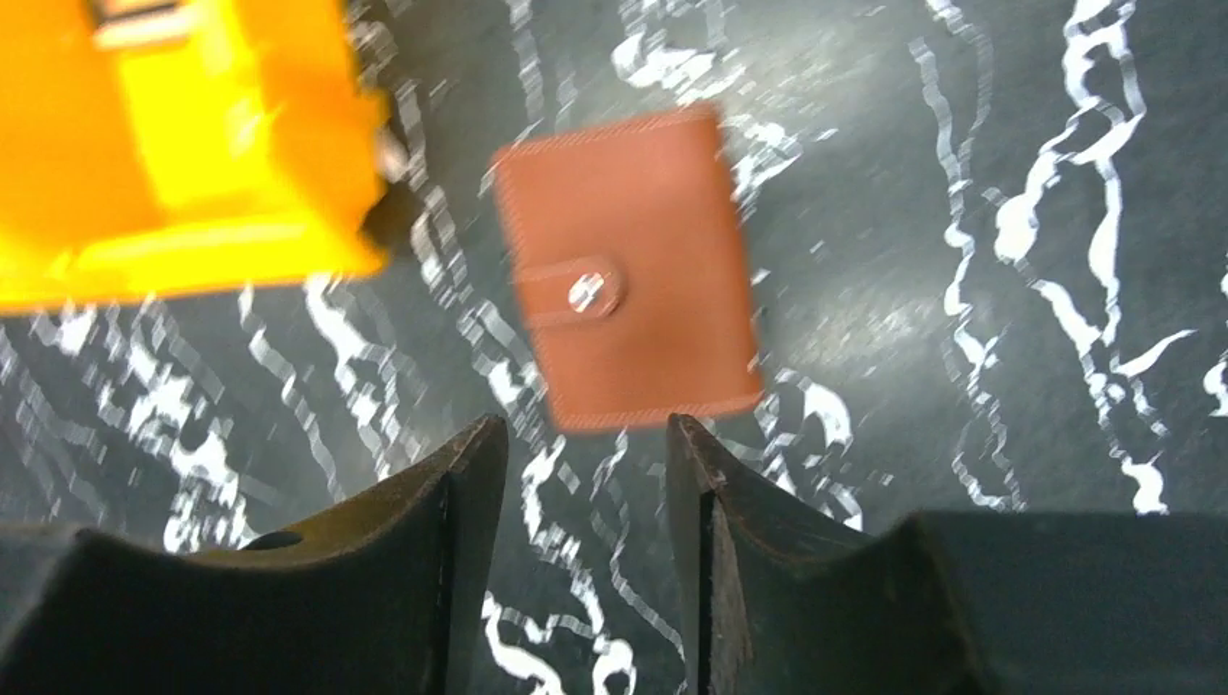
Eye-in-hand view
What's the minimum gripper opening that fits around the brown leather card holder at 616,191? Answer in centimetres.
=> 7.9 centimetres
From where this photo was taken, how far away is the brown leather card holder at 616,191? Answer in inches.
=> 8.1 inches
